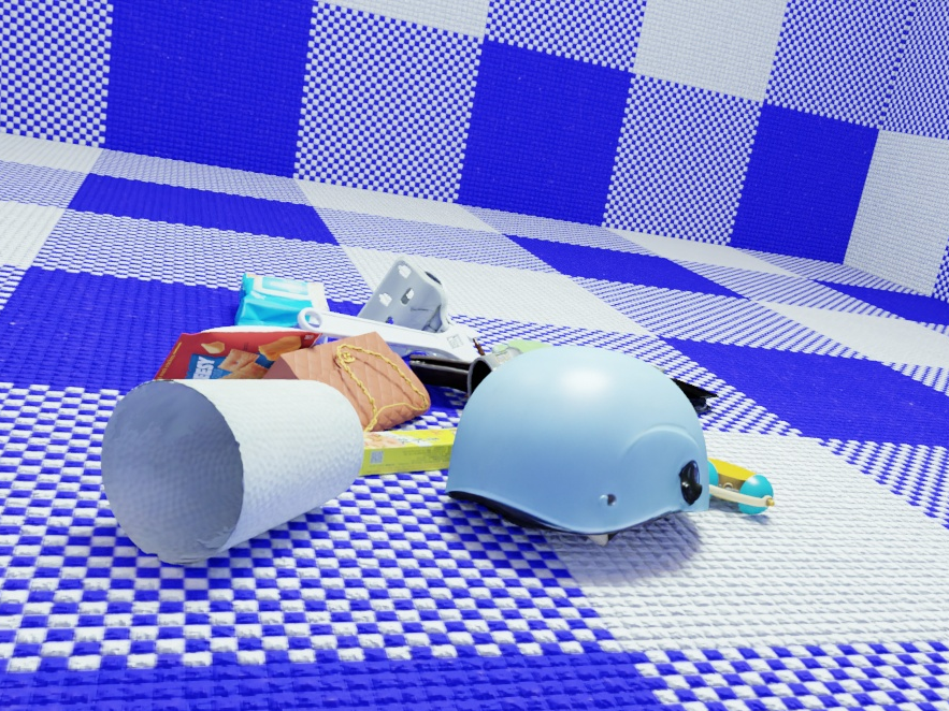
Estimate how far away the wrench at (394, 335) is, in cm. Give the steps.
Opposite edges: (298, 325), (475, 345)
Physical span across the view ~ 21.4 cm
Apparent span = sqrt((475 - 298)**2 + (345 - 325)**2) = 178 px
Focal length ~ 990 px
Distance = focal length * physical span / apparent span = 990 * 21.4 / 178 = 119.0 cm
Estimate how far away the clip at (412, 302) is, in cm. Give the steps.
Opposite edges: (387, 271), (450, 328)
Physical span across the view ~ 11.3 cm
Apparent span = sqrt((450 - 387)**2 + (328 - 271)**2) = 85 px
Distance = focal length * physical span / apparent span = 990 * 11.3 / 85 = 131.6 cm
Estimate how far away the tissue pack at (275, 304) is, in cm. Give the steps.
Opposite edges: (240, 298), (327, 310)
Physical span across the view ~ 11.9 cm
Apparent span = sqrt((327 - 240)**2 + (310 - 298)**2) = 88 px
Distance = focal length * physical span / apparent span = 990 * 11.9 / 88 = 133.9 cm
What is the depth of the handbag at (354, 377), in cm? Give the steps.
Opposite edges: (297, 349), (423, 413)
Physical span across the view ~ 14.8 cm
Apparent span = sqrt((423 - 297)**2 + (413 - 349)**2) = 141 px
Distance = focal length * physical span / apparent span = 990 * 14.8 / 141 = 103.9 cm
